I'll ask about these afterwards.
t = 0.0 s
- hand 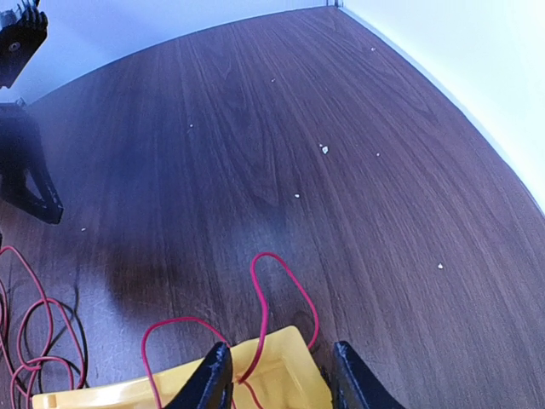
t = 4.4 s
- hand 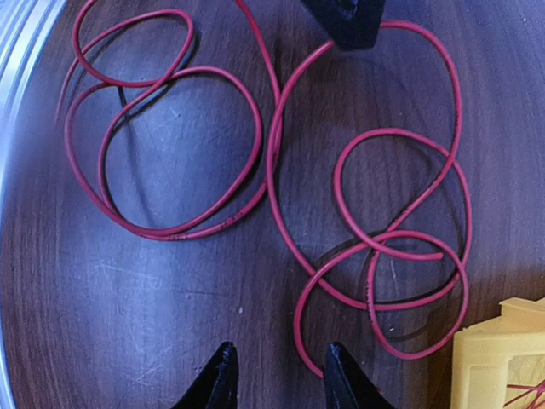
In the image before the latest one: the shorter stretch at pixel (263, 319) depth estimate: 17.8 centimeters.
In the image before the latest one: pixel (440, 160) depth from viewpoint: 23.5 centimeters.
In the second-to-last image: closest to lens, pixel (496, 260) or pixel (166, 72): Pixel (496, 260).
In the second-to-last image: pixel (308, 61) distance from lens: 33.9 centimeters.
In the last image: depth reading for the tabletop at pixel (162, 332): 12.7 centimeters.
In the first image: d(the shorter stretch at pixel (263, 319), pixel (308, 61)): 30.7 centimeters.
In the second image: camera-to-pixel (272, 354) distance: 12.8 centimeters.
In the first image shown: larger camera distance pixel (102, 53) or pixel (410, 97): Pixel (102, 53).
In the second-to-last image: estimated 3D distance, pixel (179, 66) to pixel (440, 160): 36.0 centimeters.
